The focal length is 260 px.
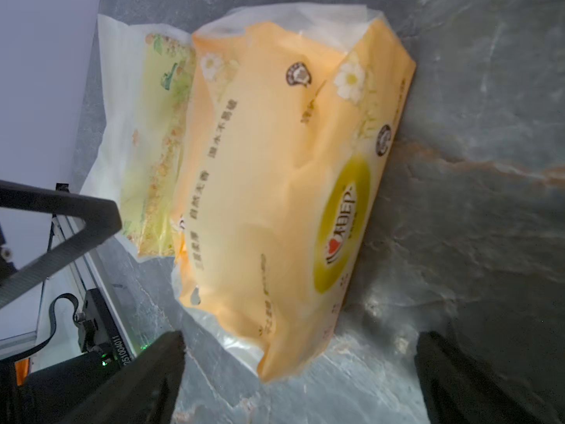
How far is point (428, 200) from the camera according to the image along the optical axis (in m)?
0.097

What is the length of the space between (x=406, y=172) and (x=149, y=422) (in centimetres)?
12.0

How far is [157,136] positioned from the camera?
157 mm

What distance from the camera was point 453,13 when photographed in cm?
9.0

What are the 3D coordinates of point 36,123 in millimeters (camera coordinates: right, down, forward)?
(-339, -115, 378)

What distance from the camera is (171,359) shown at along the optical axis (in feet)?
0.324

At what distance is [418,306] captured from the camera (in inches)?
3.95

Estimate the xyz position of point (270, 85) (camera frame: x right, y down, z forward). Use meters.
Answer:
(-0.003, -0.038, 0.083)

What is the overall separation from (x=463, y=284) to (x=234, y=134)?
9.4cm

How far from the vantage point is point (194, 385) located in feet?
0.659

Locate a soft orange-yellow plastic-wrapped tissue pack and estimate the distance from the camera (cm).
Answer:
(286, 195), 7.8 cm

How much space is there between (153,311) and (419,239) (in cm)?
23.0

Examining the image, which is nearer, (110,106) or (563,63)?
(563,63)

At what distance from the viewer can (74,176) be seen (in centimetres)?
41.0

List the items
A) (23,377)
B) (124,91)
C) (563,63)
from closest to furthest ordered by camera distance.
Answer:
(563,63)
(124,91)
(23,377)

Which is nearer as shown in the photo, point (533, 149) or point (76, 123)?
point (533, 149)

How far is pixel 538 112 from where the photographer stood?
0.251ft

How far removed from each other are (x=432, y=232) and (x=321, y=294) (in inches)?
1.87
